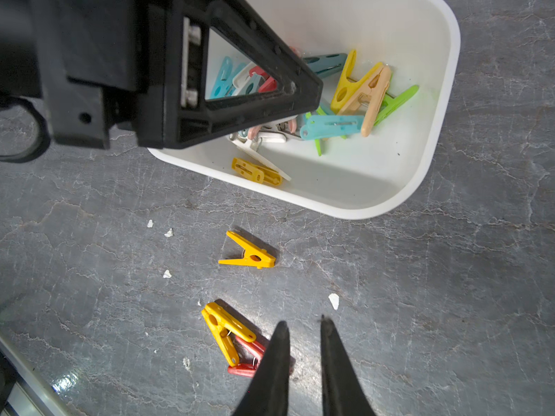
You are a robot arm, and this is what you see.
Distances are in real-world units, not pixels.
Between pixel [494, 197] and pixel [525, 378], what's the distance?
11.9cm
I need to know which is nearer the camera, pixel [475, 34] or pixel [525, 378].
pixel [525, 378]
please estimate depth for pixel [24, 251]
36.2cm
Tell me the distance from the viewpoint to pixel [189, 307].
25.4cm
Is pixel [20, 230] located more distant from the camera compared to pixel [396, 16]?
yes
